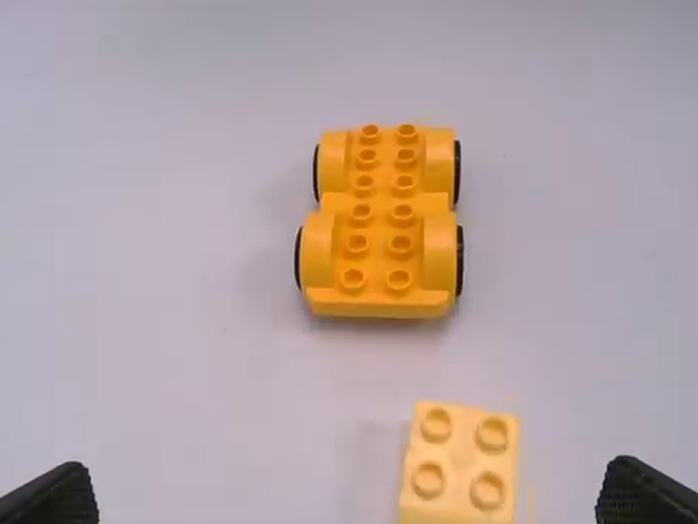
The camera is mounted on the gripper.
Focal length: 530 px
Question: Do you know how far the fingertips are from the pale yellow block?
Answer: Around 5.6cm.

